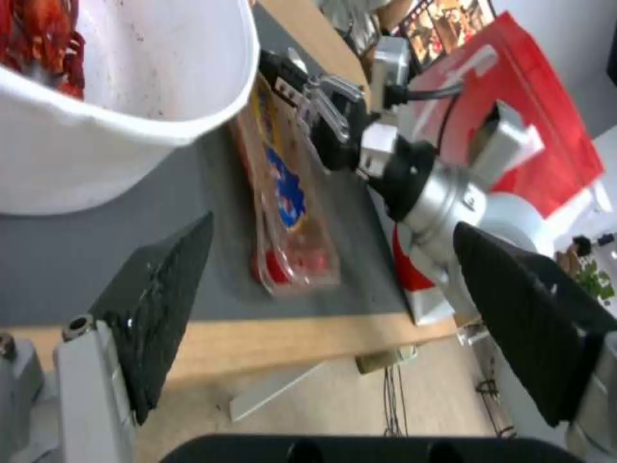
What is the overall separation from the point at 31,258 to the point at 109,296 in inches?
4.33

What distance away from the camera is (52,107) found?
9.2 centimetres

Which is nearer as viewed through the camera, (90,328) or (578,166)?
(90,328)

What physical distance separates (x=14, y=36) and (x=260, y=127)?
0.184 m

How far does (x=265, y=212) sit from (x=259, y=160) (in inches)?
1.62

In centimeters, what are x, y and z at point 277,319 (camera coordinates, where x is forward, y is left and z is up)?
(27.4, 2.7, -5.8)

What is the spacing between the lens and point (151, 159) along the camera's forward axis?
0.144 meters

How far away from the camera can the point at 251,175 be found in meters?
0.271

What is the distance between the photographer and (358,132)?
0.275 meters

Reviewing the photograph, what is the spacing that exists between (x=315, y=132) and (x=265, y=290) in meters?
0.116

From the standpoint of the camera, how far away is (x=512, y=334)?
94mm

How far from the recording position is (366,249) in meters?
0.478

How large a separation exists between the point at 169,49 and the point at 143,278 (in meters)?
0.173

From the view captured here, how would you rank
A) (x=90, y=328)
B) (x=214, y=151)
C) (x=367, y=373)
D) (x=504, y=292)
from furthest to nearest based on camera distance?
(x=367, y=373) > (x=214, y=151) > (x=504, y=292) > (x=90, y=328)

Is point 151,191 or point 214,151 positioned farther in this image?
point 214,151

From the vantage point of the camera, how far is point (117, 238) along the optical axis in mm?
187

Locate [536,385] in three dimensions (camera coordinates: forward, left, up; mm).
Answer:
(85, -63, -32)

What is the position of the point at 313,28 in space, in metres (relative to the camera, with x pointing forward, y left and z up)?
(0.655, -0.010, 0.320)

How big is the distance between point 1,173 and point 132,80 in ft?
0.381

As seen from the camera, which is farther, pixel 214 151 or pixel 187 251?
pixel 214 151

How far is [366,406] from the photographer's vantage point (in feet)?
5.329

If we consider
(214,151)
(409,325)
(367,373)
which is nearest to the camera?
(214,151)

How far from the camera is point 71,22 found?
0.166 m
